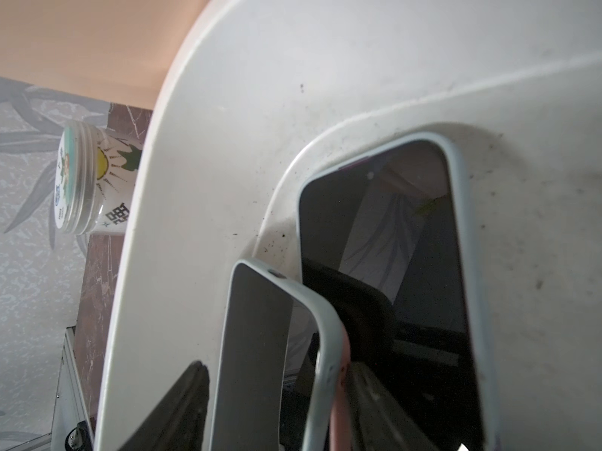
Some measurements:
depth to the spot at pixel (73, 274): 19.3 in
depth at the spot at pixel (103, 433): 4.5 in
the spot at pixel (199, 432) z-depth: 3.2 in
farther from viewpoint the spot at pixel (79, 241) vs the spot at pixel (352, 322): the spot at pixel (79, 241)
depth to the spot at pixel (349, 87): 3.5 in
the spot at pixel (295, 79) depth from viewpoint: 3.6 in
